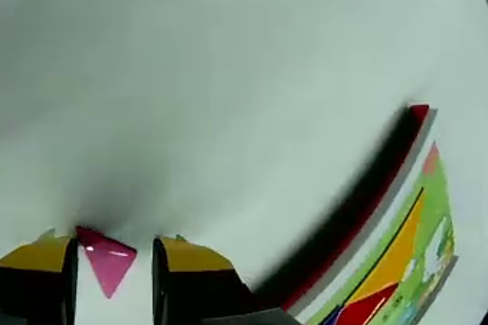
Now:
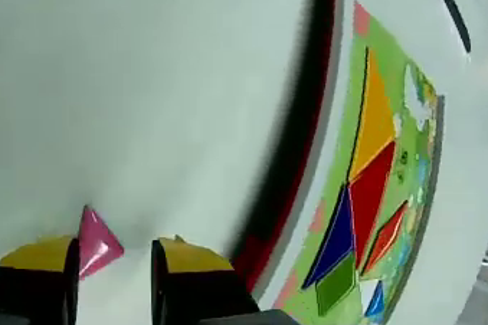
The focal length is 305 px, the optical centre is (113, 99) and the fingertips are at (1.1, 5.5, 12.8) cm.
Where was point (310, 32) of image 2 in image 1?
[382, 148]
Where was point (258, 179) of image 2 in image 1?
[280, 258]
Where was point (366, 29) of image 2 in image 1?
[430, 172]
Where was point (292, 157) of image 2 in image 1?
[316, 257]
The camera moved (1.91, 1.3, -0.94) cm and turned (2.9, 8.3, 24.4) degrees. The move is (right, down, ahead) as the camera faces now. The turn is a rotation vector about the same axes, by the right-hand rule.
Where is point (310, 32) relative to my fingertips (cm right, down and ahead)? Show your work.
Same point in image 1: (382, 148)
Lens distortion: too large to triangulate
Estimated depth ≈ 16.3 cm
Right of the camera ≈ 12.6 cm
Down from the camera ≈ -4.3 cm
Offset = (right, down, depth) - fingertips = (12.6, -4.3, 16.3) - (1.1, 5.5, 12.8) = (11.5, -9.8, 3.5) cm
If I closed now, would that point be between the fingertips? no
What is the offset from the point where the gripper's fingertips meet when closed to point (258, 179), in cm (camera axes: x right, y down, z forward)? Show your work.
Same point in image 1: (280, 258)
Lens distortion: too large to triangulate
Estimated depth ≈ 14.5 cm
Right of the camera ≈ 7.7 cm
Down from the camera ≈ 4.2 cm
Offset = (right, down, depth) - fingertips = (7.7, 4.2, 14.5) - (1.1, 5.5, 12.8) = (6.6, -1.3, 1.7) cm
If I closed now, would that point be between the fingertips? no
